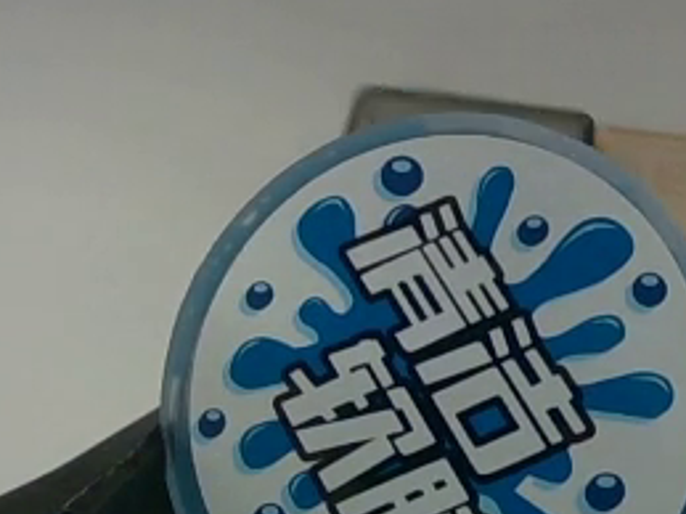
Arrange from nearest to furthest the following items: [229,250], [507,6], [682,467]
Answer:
[682,467]
[229,250]
[507,6]

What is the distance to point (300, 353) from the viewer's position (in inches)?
4.61

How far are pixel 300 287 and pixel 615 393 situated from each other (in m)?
0.037

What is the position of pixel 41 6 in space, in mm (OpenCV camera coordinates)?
(-136, -115, 507)

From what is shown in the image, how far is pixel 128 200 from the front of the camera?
1.451ft

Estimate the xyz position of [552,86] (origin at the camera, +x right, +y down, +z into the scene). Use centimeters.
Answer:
(8.6, -7.0, 42.3)

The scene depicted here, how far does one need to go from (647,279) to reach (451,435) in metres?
0.026

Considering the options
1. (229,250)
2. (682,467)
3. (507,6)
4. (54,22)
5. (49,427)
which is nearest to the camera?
(682,467)

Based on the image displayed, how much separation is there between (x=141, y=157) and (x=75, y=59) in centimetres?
6.7

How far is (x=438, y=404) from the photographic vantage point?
11.1 cm

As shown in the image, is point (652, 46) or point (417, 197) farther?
point (652, 46)

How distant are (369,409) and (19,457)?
0.313 metres

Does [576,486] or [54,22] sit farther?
[54,22]

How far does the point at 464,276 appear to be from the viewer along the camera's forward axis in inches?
4.46

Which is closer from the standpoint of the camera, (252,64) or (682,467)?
(682,467)

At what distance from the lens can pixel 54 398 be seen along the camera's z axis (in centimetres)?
40.6

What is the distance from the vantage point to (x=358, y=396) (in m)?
0.114

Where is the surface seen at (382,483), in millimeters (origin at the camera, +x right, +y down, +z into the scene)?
(4, 24, 111)

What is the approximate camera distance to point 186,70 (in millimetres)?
469

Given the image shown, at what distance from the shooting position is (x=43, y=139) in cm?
46.8

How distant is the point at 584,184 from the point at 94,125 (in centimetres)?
37.9

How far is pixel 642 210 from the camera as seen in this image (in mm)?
109

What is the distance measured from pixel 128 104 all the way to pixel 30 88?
0.048m
